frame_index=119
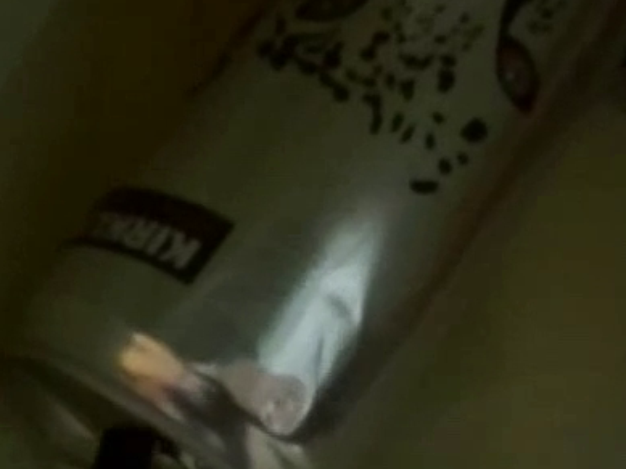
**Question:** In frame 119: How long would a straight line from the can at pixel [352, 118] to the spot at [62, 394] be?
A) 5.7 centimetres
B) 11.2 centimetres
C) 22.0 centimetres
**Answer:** A

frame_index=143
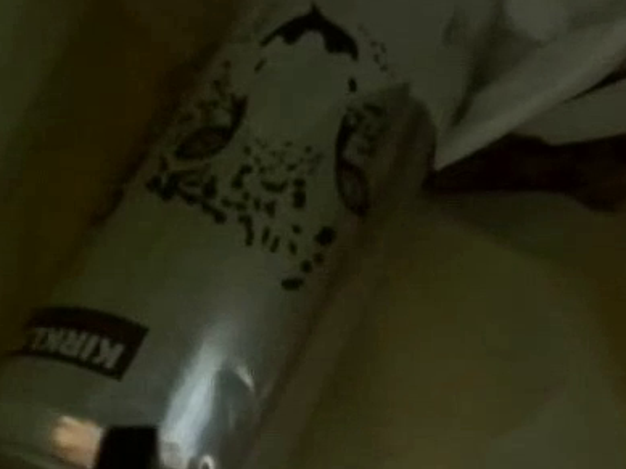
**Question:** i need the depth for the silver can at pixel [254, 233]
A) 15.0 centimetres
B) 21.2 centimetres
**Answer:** B

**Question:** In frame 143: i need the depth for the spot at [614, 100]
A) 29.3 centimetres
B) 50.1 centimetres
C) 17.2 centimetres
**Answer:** A

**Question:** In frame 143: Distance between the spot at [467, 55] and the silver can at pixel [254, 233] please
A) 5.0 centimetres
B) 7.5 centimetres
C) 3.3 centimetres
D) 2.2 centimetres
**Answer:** B

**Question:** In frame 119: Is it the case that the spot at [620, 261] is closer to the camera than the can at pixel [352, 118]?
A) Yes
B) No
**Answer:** B

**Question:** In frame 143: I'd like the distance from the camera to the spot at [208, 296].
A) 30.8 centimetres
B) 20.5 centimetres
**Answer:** B

